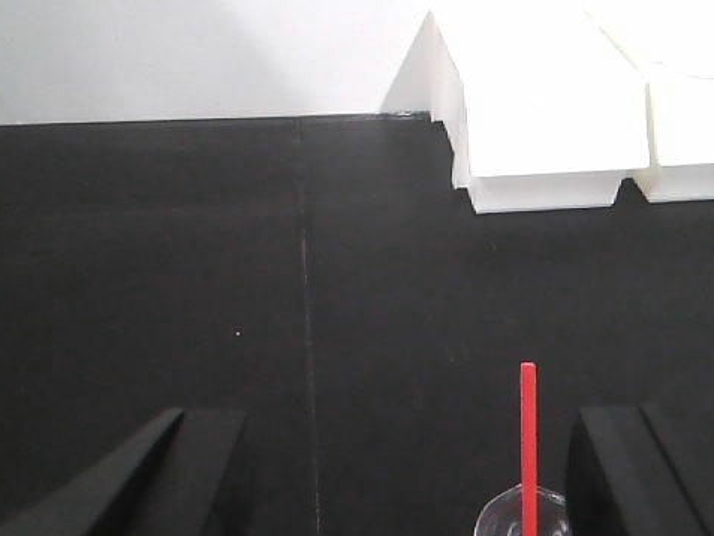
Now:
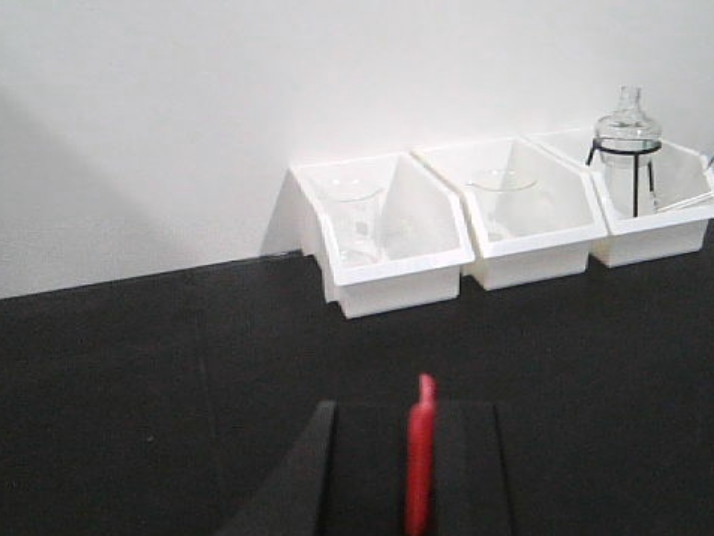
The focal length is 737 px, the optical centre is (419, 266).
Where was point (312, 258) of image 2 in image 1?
[441, 125]
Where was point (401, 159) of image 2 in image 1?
[572, 14]
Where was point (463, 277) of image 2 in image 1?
[623, 181]
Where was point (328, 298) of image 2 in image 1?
[456, 183]
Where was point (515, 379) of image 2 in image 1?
[681, 333]
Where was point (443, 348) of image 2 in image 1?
[591, 273]
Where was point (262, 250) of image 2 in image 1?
[384, 106]
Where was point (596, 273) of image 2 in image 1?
out of view
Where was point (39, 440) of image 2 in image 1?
[114, 312]
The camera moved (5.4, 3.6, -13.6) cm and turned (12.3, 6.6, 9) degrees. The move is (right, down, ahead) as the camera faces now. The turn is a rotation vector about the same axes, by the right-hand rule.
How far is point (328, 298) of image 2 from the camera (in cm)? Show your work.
Same point in image 1: (456, 183)
Lens distortion: small
With the camera's turn undone = (456, 183) rotated by (-12.3, -6.6, -9) degrees = (370, 343)
Disparity in y = 343 - 298 = 45 px
Pixels from centre = 343 - 266 = 77 px
Depth = (focal length × move down - pixels from centre × move ahead) / disparity = (737 × 3.6 - 77 × (-13.6)) / 45 = (2653.2 - (-1047.2)) / 45 = 3700.4 / 45 = 82.2 cm
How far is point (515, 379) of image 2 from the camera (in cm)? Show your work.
Same point in image 1: (681, 333)
Lens distortion: small
With the camera's turn undone = (681, 333) rotated by (-12.3, -6.6, -9) degrees = (616, 456)
Disparity in x = 616 - 515 = 101 px
Pixels from centre = 616 - 419 = 197 px
Depth = (focal length × move right - pixels from centre × move ahead) / disparity = (737 × 5.4 - 197 × (-13.6)) / 101 = (3979.8 - (-2679.2)) / 101 = 6659 / 101 = 65.9 cm
